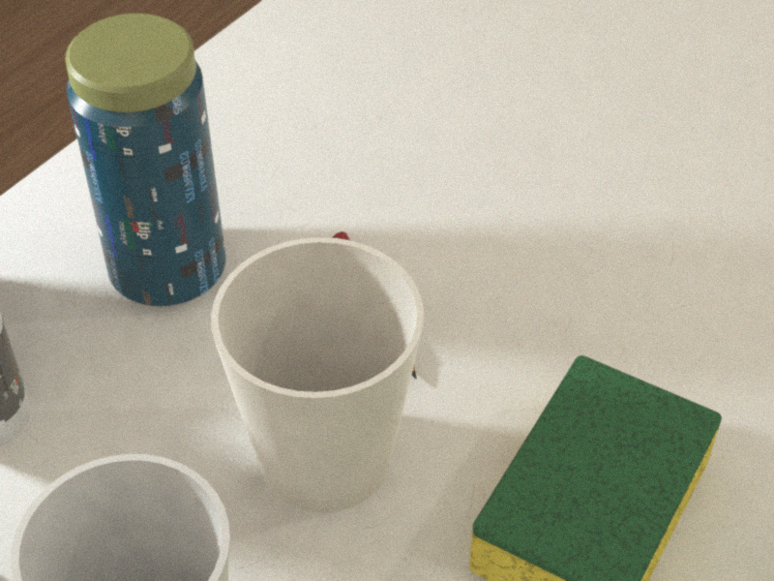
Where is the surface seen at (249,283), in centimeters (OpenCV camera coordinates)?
(-6.2, -0.3, 59.5)

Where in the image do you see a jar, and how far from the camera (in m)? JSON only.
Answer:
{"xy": [147, 157], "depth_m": 0.629}

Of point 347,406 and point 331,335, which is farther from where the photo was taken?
point 331,335

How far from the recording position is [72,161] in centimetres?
79.2

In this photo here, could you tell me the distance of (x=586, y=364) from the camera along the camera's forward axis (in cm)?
64.0

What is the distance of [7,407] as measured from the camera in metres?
0.640

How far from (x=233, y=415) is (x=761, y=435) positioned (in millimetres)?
262

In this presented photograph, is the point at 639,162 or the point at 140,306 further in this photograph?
the point at 639,162

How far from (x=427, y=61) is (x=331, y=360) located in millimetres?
282

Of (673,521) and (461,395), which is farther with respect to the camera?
(461,395)

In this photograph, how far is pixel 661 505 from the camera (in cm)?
58.6

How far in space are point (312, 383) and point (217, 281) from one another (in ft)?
0.322

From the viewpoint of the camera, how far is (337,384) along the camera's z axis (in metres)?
0.656

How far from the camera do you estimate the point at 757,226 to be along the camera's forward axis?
2.481ft

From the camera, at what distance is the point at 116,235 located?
674 mm

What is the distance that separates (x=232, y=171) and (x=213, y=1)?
168.9cm

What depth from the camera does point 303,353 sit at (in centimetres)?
64.1

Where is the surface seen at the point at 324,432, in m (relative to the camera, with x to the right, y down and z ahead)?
(-0.026, 0.060, 0.564)
